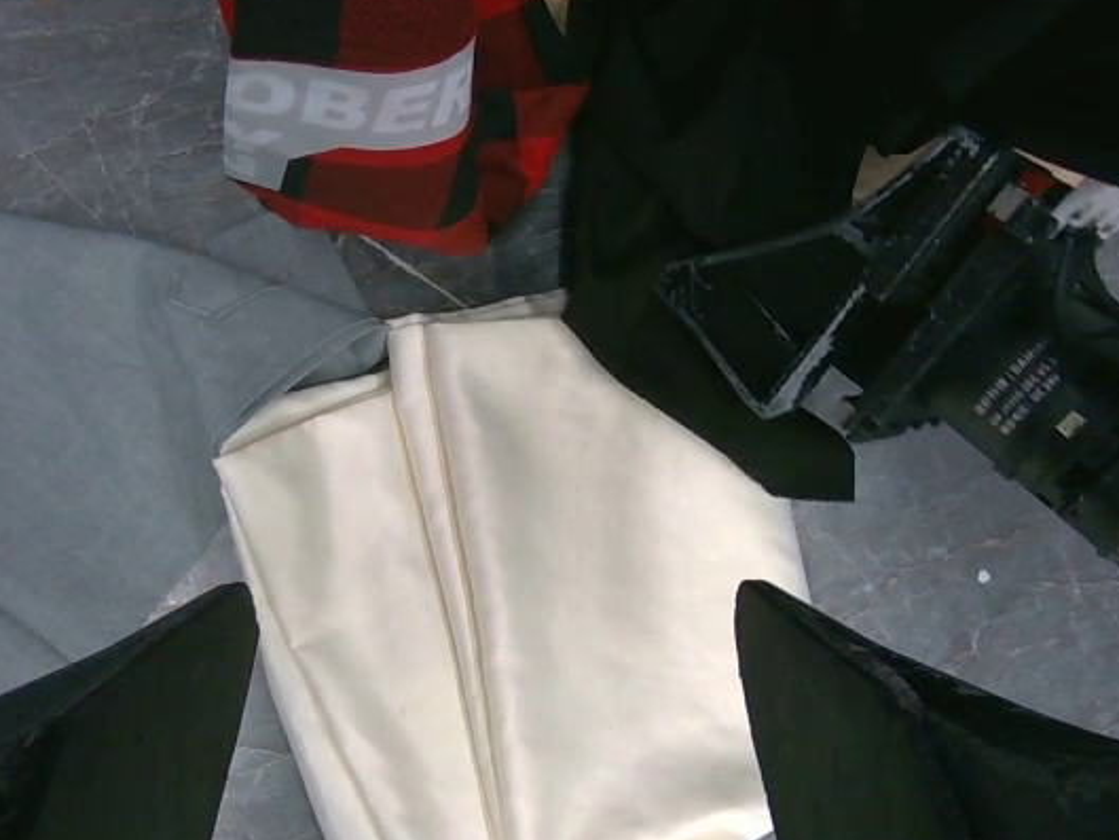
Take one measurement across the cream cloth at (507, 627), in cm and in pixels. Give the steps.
Actual span ≈ 22.5 cm
Endpoints: (279, 709), (791, 527)
Apparent span = √((791 − 279)² + (709 − 527)²) = 543 px
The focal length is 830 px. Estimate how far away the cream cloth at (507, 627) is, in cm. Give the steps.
Distance from the camera = focal length × actual span / apparent span = 830 × 22.5 / 543 = 34.4 cm
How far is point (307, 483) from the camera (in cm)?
30.2
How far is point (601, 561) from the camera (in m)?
0.333
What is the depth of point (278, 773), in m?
0.315
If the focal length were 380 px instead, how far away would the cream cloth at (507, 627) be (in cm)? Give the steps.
Distance from the camera = focal length × actual span / apparent span = 380 × 22.5 / 543 = 15.7 cm
